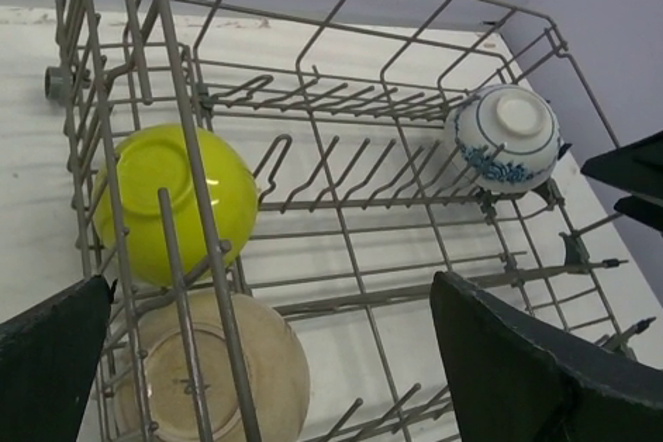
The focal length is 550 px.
Is the blue-patterned bowl at (x=504, y=127) on the gripper's right or left side?
Answer:
Right
Q: how far are the fingertips from the lime-yellow bowl at (x=154, y=162)? In mm, please.
Answer:
203mm
Is the beige bowl at (x=272, y=349) less than 300mm from the gripper's fingertips? Answer yes or no.
Answer:
Yes
